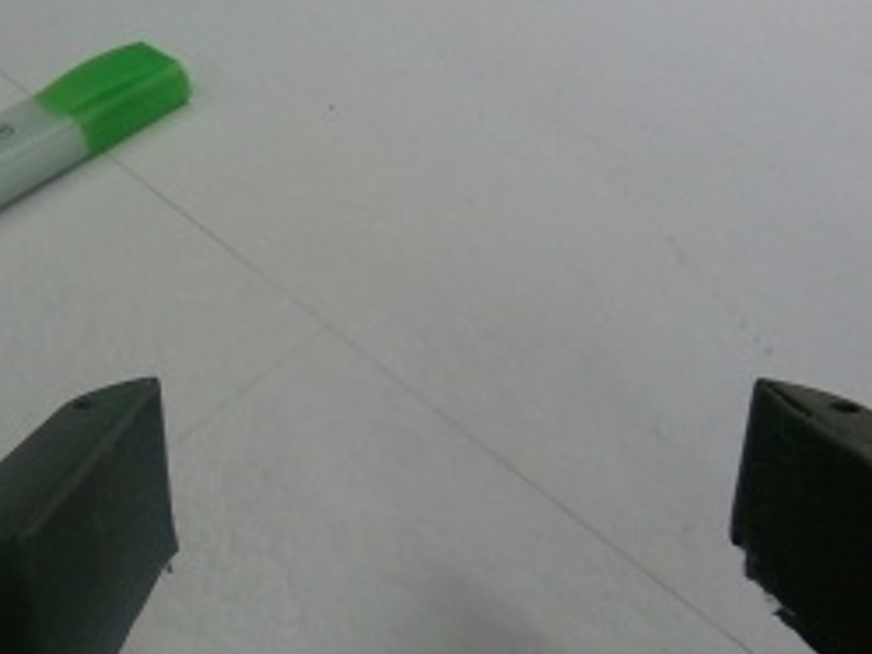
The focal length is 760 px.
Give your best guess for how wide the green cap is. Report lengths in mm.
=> 25
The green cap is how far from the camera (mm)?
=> 220
